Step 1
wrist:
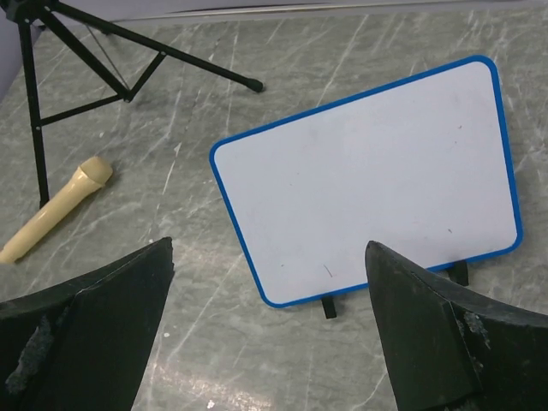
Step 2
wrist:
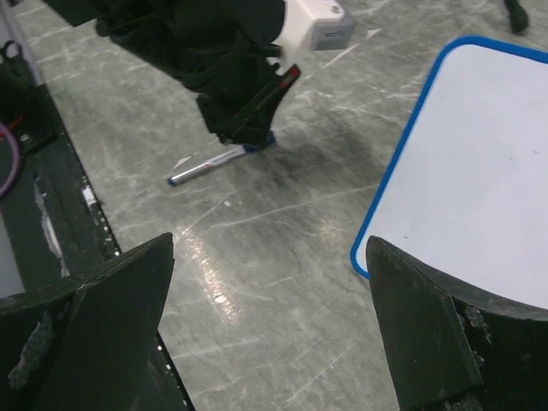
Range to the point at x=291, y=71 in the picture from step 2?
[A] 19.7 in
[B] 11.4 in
[B]
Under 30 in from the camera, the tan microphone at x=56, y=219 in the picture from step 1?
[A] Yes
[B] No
[A]
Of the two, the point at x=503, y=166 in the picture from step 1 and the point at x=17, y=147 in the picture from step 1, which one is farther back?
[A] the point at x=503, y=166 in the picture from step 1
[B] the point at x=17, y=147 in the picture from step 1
[B]
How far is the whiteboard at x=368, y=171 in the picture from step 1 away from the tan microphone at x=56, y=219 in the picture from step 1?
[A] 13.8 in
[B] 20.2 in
[B]
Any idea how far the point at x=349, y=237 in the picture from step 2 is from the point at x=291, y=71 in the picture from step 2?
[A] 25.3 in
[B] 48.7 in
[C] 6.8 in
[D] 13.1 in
[C]
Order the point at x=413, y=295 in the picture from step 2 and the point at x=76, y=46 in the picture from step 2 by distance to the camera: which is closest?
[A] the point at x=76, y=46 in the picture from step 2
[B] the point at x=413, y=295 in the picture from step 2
[B]
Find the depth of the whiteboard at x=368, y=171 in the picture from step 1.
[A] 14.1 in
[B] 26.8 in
[A]
